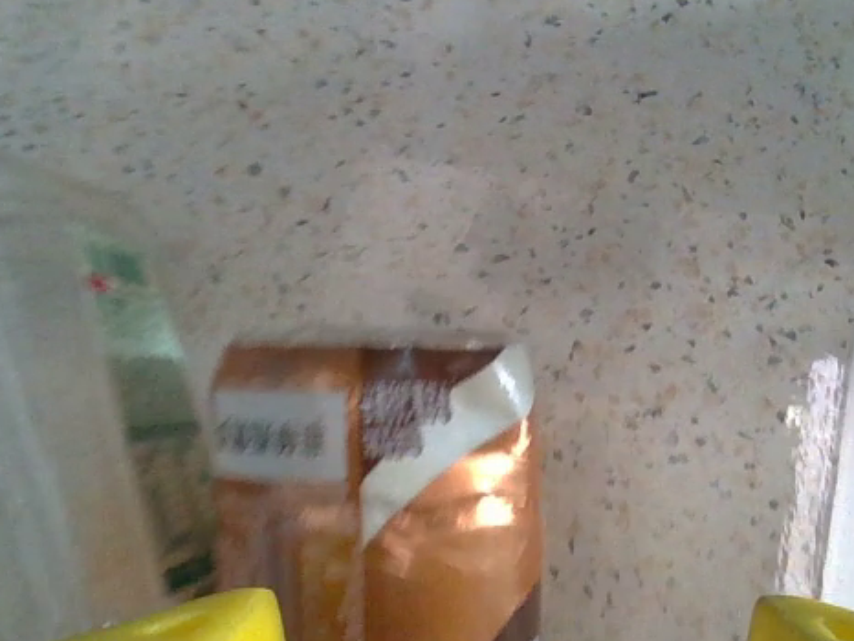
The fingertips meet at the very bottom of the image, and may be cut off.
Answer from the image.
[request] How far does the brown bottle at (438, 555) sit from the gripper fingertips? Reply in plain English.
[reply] The separation between the fingertips and the brown bottle at (438, 555) measures 2.3 cm.
